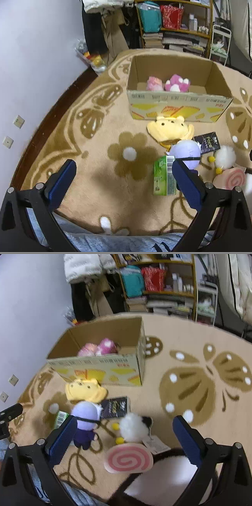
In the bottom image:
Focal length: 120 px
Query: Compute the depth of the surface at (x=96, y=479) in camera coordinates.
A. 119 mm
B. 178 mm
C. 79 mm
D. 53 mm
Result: B
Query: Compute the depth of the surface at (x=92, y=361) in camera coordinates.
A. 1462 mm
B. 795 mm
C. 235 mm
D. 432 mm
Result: C
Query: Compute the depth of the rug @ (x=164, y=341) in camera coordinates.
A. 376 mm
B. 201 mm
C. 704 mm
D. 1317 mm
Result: A
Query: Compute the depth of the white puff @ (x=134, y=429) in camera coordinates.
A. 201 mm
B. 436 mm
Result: A
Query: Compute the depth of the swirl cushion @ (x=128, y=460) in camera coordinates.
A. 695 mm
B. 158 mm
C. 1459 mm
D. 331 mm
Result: B
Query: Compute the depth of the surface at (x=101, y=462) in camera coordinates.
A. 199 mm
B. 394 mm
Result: A
